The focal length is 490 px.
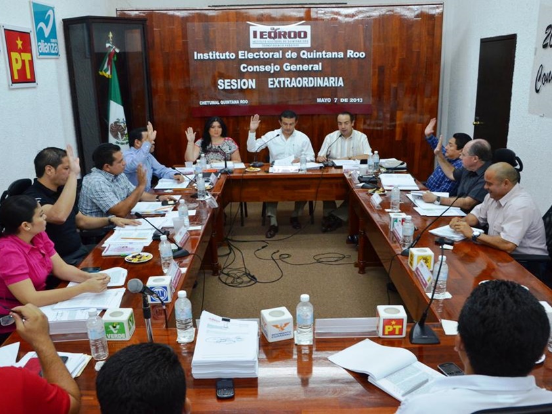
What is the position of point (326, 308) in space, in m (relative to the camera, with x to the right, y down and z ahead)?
(0.34, 0.68, 3.23)

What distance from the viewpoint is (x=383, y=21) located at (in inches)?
219

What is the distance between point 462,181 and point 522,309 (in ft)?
8.26

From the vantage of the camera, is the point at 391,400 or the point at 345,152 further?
the point at 345,152

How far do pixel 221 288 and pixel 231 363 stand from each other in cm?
217

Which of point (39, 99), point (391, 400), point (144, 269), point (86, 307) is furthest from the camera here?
point (39, 99)

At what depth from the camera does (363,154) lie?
495 cm

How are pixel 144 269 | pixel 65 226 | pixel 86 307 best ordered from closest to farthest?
1. pixel 86 307
2. pixel 144 269
3. pixel 65 226

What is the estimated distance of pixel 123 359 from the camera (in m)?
0.97

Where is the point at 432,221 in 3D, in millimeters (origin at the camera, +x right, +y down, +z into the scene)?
(941, 85, 2925)

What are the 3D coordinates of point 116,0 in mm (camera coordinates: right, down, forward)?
(-1995, -2580, 6096)

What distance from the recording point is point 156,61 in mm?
5608

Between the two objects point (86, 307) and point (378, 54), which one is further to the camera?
point (378, 54)

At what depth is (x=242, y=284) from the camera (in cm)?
364

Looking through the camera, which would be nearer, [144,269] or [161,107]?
[144,269]

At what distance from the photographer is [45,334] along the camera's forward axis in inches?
55.6

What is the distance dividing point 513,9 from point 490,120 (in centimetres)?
109

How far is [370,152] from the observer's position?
512cm

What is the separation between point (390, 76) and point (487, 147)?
2.79m

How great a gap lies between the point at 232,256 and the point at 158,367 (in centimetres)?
325

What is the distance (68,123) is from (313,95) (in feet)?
8.90

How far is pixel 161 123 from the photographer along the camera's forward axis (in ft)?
19.0

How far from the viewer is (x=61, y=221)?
2658 millimetres
